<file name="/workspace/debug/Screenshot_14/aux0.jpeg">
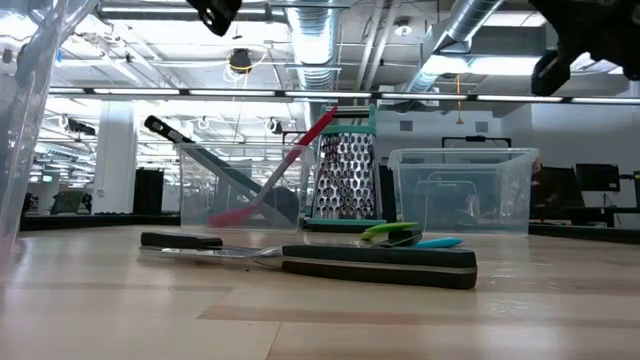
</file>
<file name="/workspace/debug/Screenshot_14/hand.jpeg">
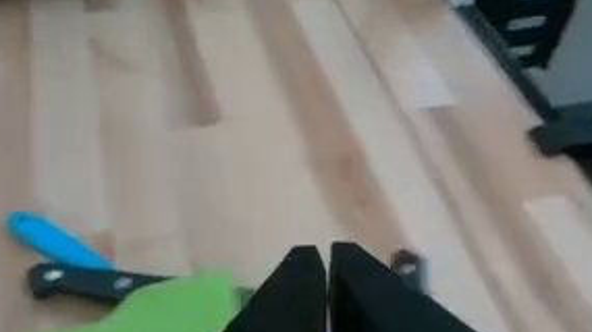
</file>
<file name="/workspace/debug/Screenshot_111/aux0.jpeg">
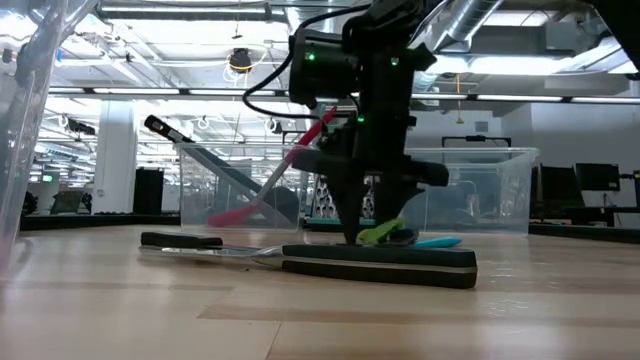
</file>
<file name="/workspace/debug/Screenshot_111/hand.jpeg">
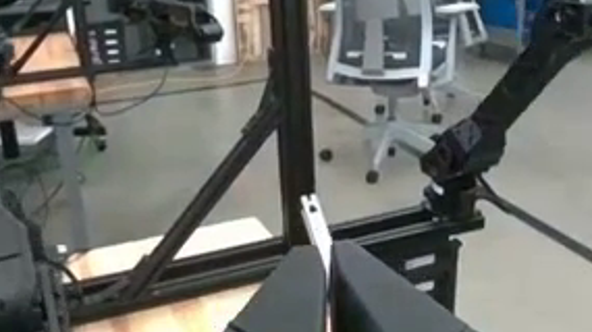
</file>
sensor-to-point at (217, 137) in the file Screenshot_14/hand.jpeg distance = 48.2 cm
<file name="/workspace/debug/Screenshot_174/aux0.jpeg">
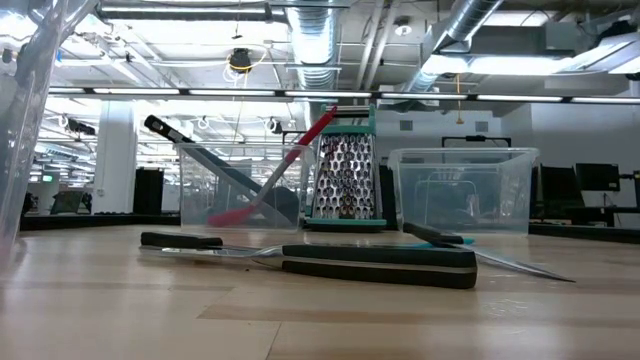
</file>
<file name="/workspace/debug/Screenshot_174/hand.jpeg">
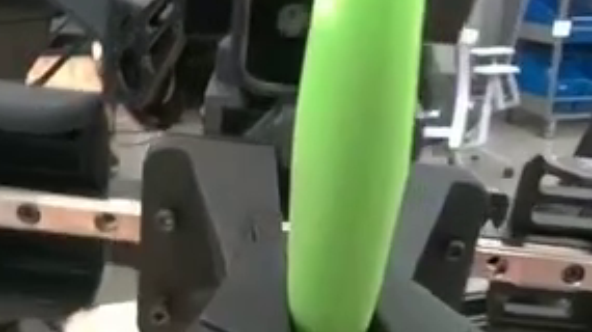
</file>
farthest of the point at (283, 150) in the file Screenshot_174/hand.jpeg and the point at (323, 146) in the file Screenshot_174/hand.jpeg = the point at (283, 150) in the file Screenshot_174/hand.jpeg
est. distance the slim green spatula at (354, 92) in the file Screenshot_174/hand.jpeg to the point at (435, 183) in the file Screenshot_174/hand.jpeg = 9.1 cm
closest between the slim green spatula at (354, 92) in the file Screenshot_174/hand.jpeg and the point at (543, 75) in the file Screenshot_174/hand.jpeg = the slim green spatula at (354, 92) in the file Screenshot_174/hand.jpeg
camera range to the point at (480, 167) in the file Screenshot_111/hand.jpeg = 94.9 cm
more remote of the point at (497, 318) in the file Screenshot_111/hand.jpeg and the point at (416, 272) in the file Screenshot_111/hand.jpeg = the point at (497, 318) in the file Screenshot_111/hand.jpeg
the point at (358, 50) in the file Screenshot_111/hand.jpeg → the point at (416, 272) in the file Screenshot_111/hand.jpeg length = 270.6 cm
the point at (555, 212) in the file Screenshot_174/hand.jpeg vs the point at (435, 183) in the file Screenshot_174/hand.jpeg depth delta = 2.7 cm
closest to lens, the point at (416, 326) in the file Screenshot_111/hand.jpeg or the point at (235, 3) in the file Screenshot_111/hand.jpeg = the point at (416, 326) in the file Screenshot_111/hand.jpeg
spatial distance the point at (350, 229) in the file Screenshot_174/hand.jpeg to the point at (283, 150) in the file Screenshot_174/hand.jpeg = 9.3 cm
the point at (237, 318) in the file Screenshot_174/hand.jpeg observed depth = 7.7 cm
